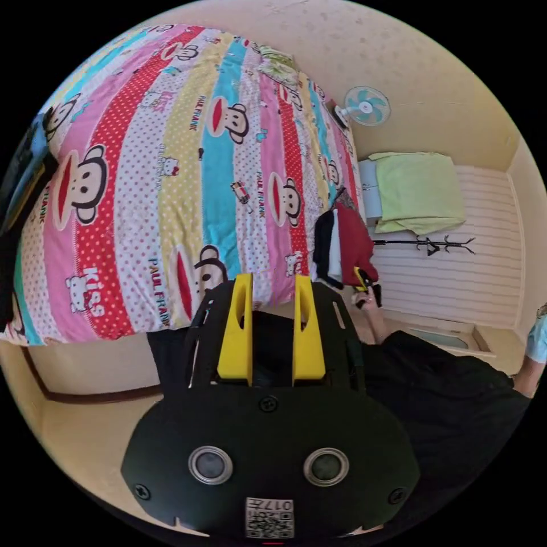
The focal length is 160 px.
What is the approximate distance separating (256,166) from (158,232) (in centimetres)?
36.5

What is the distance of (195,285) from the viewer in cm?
35.6

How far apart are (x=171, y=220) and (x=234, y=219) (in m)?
0.17

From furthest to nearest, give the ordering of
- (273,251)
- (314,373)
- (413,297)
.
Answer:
(413,297) > (273,251) > (314,373)

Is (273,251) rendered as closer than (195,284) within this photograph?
No

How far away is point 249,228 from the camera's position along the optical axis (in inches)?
18.02

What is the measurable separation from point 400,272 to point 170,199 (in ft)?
8.85

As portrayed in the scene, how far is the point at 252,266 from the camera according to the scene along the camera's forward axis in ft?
1.54

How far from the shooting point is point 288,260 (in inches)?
22.20

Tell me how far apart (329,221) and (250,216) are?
0.38 m

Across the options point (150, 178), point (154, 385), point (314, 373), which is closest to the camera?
point (314, 373)

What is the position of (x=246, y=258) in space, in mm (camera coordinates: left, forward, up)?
(84, 457, 60)

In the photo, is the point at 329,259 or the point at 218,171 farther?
the point at 329,259

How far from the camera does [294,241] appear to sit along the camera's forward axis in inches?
23.11

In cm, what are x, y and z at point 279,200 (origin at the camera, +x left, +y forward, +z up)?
(-1.4, 52.6, 27.5)

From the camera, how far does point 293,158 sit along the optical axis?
0.55m

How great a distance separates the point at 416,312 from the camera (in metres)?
1.89

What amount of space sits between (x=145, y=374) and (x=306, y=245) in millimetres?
1149

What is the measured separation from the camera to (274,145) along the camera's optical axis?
0.48 meters

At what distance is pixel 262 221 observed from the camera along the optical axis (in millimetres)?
488

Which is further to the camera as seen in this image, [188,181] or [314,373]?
[188,181]

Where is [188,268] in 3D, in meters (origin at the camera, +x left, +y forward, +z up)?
(0.202, 0.343, 0.026)

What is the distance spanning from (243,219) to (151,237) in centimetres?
25.2
